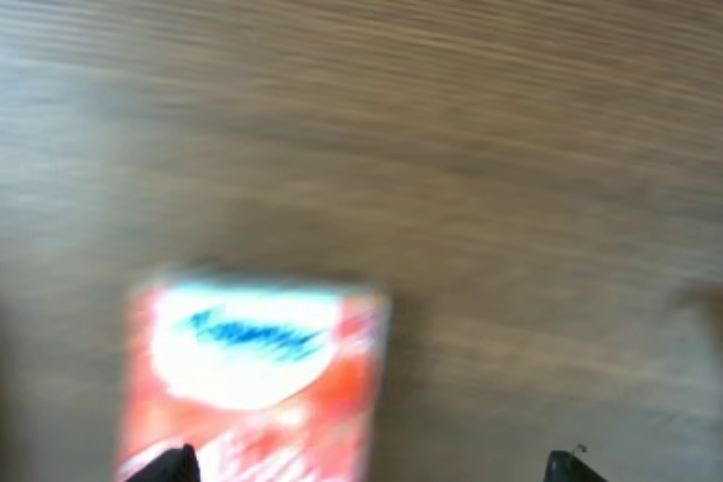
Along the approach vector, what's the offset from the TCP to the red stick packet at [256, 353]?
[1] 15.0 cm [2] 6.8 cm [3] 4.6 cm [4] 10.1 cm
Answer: 3
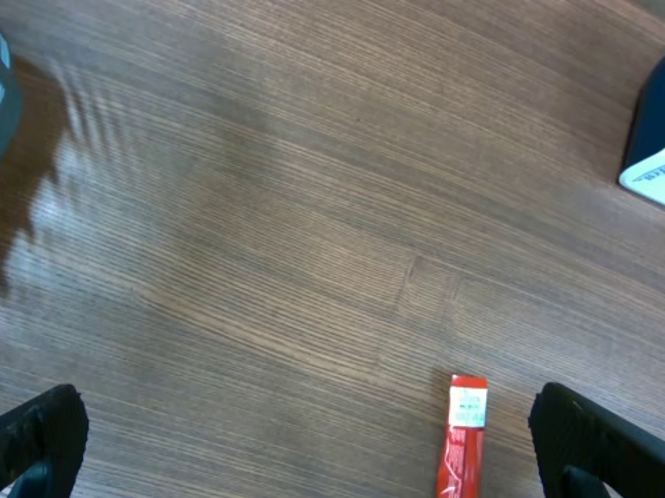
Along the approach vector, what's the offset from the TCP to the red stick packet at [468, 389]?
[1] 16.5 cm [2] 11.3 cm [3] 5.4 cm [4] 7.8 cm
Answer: 1
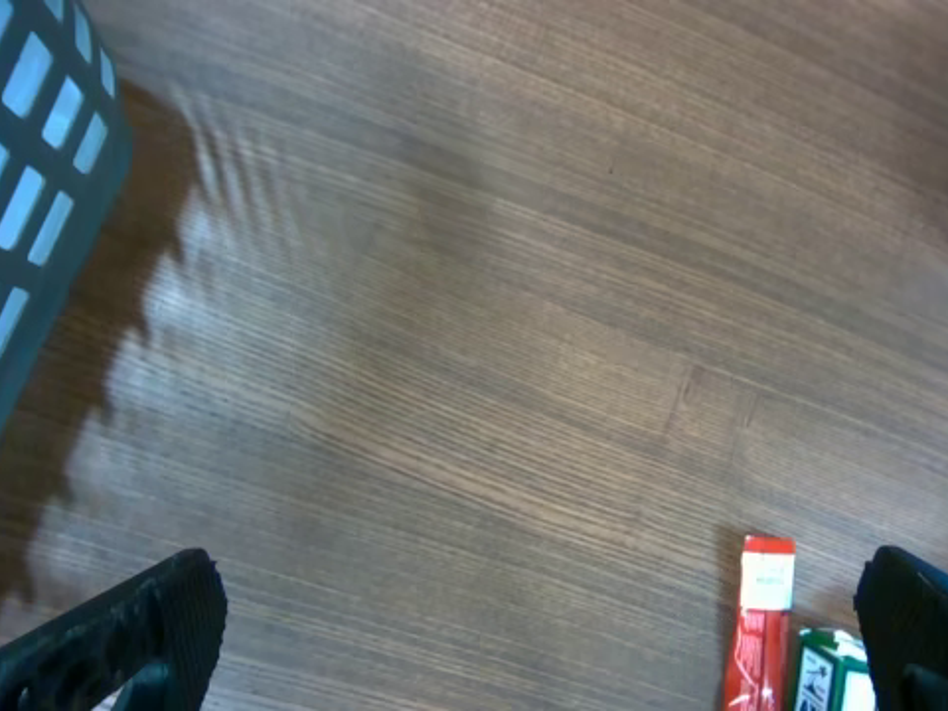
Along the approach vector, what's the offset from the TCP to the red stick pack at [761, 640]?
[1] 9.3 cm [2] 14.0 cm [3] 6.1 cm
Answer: 2
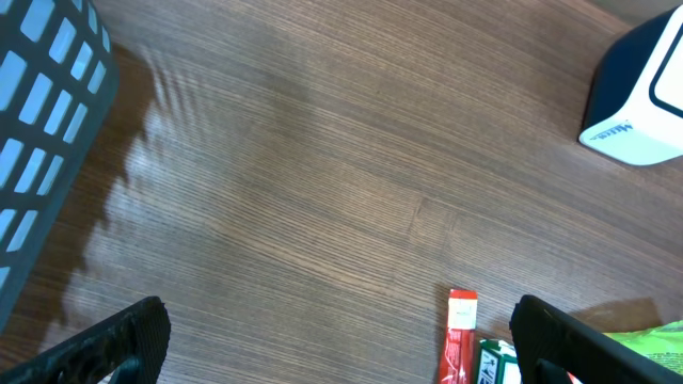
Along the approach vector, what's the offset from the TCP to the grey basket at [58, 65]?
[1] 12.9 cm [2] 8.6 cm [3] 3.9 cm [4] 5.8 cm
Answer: 1
